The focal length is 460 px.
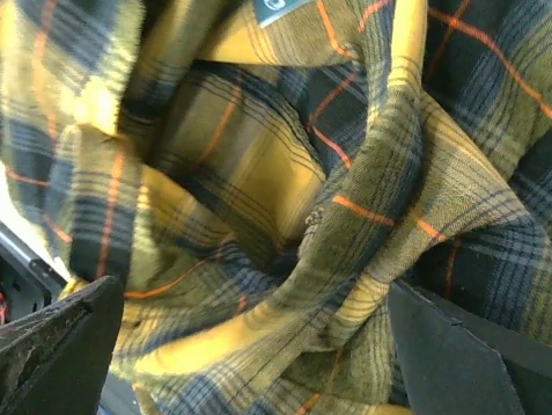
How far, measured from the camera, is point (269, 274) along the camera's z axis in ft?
0.576

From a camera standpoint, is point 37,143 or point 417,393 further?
point 37,143

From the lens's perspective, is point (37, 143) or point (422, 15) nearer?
point (422, 15)

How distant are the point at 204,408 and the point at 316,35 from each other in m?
0.150

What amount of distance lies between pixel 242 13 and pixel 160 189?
0.274 ft

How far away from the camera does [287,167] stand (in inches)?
9.10

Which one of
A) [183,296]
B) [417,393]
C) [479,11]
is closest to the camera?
[417,393]

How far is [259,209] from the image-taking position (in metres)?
0.237

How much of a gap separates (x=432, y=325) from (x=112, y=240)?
12.1 cm

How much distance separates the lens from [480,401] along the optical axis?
0.088 m

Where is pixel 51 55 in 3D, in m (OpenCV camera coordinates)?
(-0.086, -0.058, 0.173)

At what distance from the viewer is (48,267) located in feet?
1.363

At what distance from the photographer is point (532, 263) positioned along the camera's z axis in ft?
0.413

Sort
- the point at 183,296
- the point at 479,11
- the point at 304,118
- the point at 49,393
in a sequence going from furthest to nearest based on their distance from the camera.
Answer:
the point at 304,118
the point at 183,296
the point at 479,11
the point at 49,393

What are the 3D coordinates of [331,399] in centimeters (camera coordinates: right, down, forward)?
(2.0, 6.9, 16.0)

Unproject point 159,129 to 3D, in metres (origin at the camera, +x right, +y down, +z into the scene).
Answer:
(-0.055, -0.037, 0.215)

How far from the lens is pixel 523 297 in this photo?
0.126m

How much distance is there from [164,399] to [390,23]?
0.157m

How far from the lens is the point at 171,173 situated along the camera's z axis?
22.4cm

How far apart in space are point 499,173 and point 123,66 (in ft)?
0.421

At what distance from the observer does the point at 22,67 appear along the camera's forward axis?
188mm

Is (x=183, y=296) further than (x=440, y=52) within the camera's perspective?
Yes

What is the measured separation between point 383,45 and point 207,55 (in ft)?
0.290
